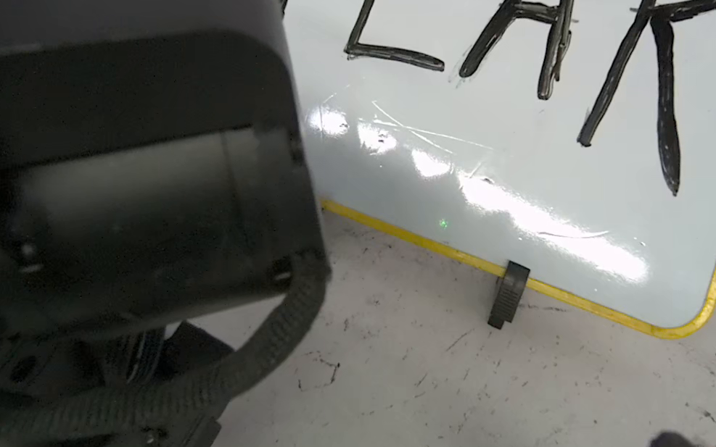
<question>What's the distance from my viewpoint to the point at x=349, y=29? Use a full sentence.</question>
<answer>The z-distance from the camera to the point at x=349, y=29 is 12.5 inches.</answer>
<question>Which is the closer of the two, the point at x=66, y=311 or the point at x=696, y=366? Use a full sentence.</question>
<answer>From the camera's viewpoint, the closer of the point at x=66, y=311 and the point at x=696, y=366 is the point at x=66, y=311.</answer>
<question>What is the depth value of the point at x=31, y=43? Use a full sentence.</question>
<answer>In this image, the depth of the point at x=31, y=43 is roughly 2.6 inches.</answer>
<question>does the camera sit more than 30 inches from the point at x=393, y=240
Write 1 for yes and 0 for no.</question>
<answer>0</answer>
